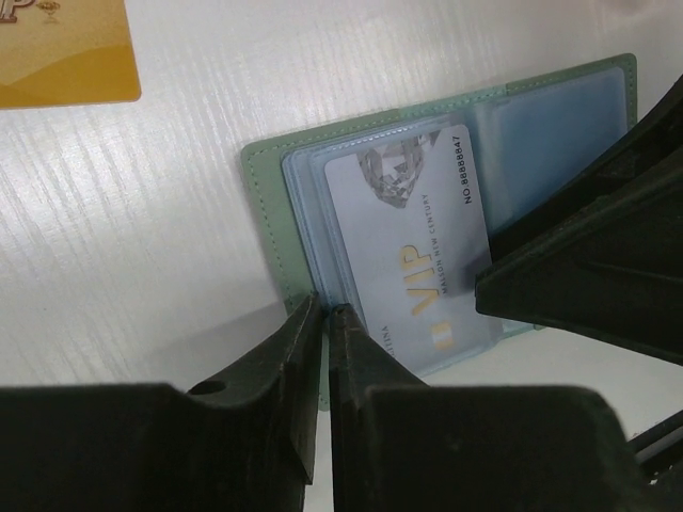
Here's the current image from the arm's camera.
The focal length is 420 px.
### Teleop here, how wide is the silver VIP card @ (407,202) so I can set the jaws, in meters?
roughly 0.053 m

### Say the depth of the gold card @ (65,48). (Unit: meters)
I'd say 0.121 m.

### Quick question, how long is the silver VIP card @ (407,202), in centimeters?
Looks like 8.8 cm.

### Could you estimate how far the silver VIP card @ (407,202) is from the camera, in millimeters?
Roughly 147 mm.

